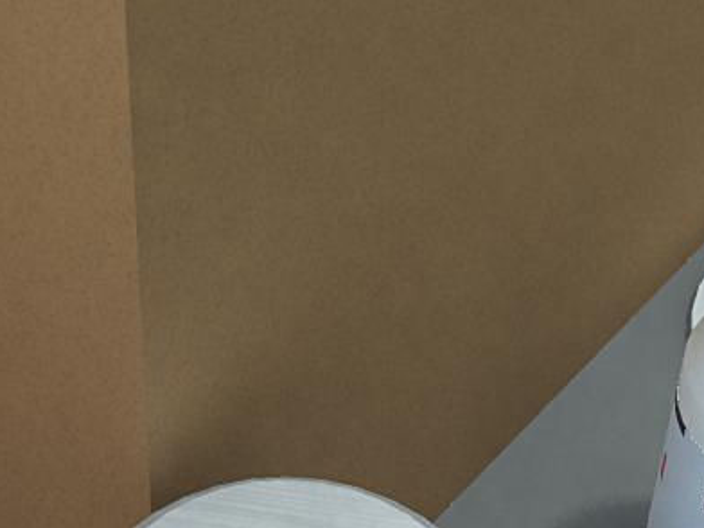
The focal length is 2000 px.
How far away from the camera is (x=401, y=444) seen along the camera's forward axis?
44.9 centimetres

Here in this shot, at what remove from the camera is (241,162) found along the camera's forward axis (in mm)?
332

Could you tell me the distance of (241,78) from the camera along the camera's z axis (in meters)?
0.319

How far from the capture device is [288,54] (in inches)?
12.92

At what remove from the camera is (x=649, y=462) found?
1.660 feet
